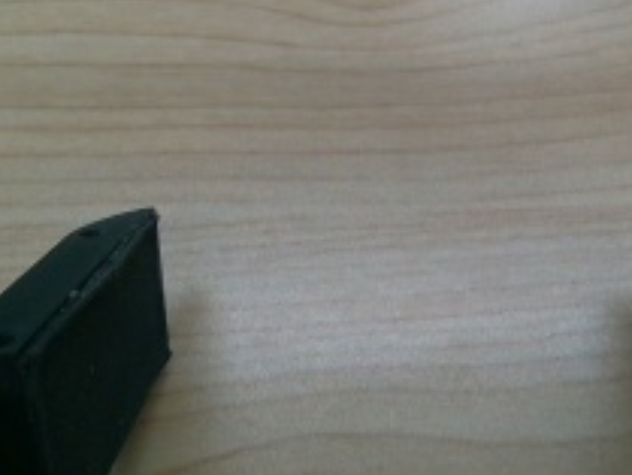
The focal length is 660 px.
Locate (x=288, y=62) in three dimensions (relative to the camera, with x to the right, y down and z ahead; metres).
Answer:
(-0.005, -0.034, 0.128)

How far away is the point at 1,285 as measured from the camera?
11.1cm

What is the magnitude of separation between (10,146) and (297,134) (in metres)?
0.052

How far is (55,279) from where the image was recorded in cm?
7.5

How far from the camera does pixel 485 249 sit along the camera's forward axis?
4.24 inches

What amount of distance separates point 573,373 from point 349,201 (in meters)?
0.046

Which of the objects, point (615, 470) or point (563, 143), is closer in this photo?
point (615, 470)

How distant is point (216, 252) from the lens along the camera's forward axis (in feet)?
0.364

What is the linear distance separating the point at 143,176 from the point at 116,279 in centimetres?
4.3

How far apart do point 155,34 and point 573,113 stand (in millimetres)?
83

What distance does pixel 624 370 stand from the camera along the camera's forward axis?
98 millimetres

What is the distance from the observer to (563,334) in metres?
0.101

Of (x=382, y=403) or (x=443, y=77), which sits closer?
(x=382, y=403)

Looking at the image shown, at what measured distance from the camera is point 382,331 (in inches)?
4.06

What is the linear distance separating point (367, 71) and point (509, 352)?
59 mm

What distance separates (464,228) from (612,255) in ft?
0.081

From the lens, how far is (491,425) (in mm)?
96

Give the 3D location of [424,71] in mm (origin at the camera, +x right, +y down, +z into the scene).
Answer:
(21, -32, 125)

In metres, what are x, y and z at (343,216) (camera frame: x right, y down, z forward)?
(0.005, -0.004, 0.112)

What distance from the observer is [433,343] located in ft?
0.334
